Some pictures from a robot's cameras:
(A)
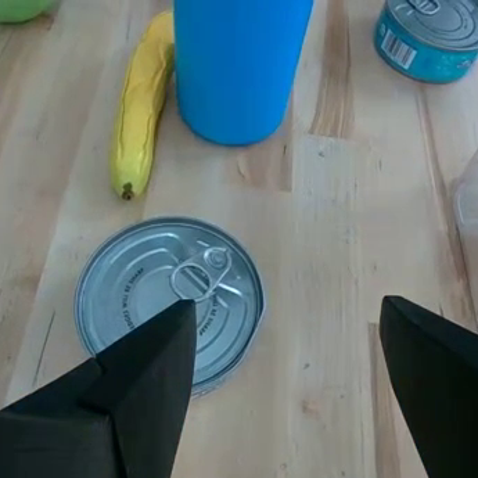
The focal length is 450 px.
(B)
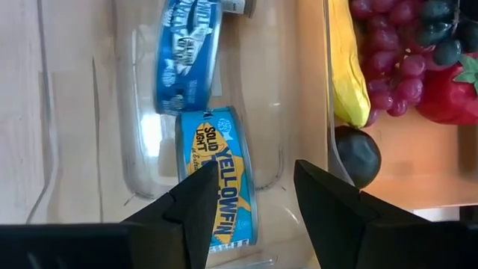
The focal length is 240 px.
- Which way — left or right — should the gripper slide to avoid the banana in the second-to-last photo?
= right
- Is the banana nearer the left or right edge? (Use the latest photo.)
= right
